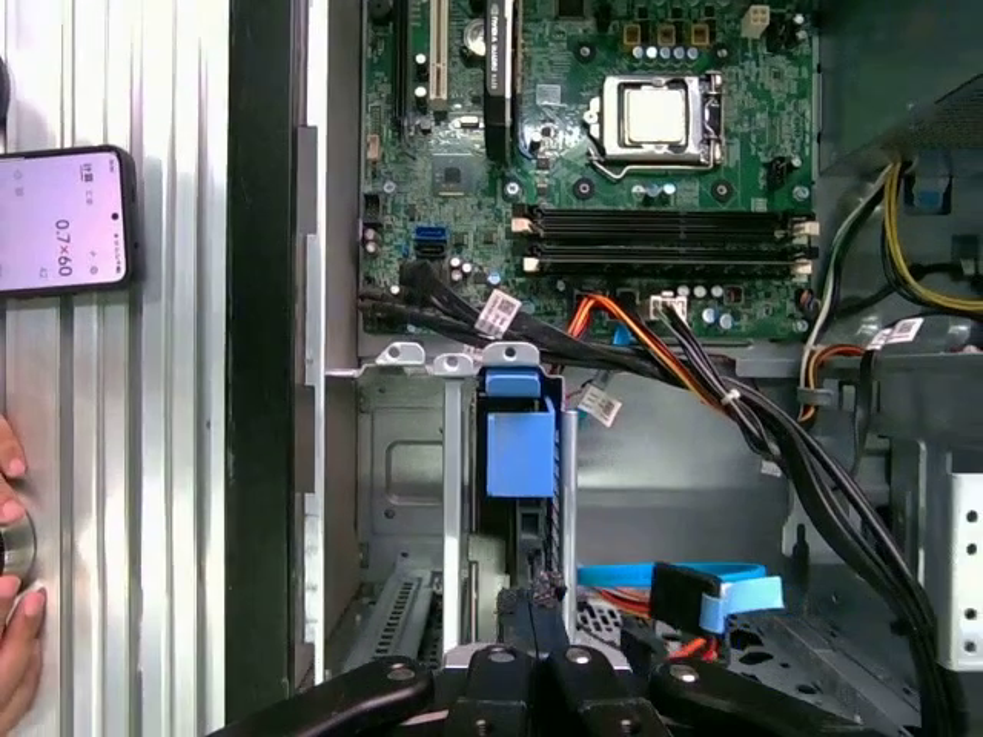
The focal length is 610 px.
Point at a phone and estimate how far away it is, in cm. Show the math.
Location: (62, 220)
Edge pixels: (68, 148), (68, 289)
Apparent size = 289 − 148 = 141 px
Actual size ≈ 7.8 cm
Distance from the camera = focal length × actual size ÷ apparent size = 610 × 7.8 ÷ 141 = 33.7 cm
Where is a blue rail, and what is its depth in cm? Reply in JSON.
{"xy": [519, 433], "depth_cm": 18.8}
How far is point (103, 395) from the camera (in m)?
0.347
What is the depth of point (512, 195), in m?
0.327
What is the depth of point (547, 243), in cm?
32.3
